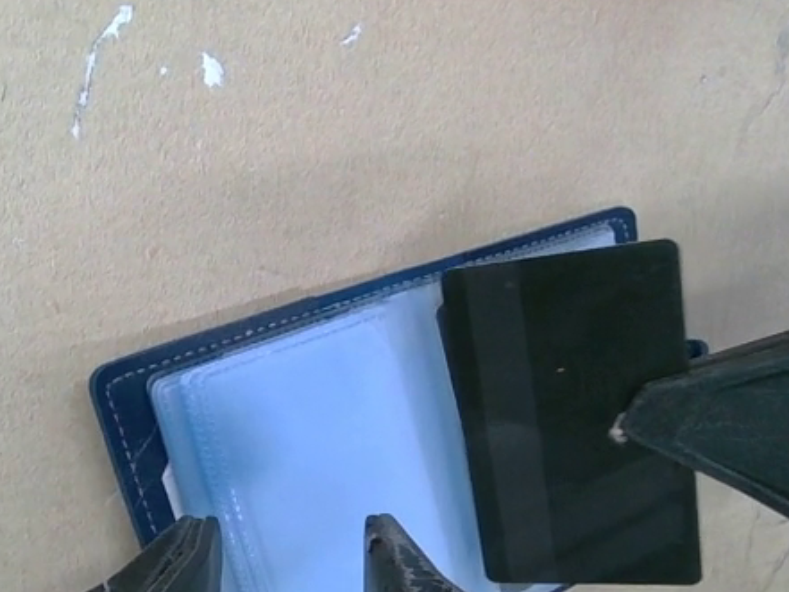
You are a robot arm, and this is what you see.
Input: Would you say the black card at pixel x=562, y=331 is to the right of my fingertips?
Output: Yep
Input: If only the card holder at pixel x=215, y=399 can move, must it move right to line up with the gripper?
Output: Yep
